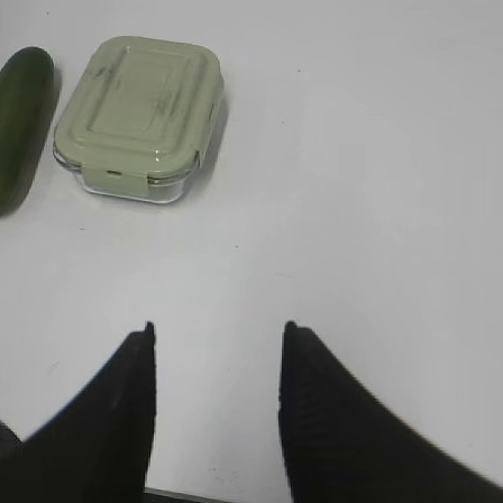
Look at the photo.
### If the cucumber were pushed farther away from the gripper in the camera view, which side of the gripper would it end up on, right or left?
Left.

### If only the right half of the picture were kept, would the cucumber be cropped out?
Yes.

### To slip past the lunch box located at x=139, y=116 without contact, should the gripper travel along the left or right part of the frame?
Right.

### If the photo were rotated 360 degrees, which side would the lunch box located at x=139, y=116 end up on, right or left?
Left.

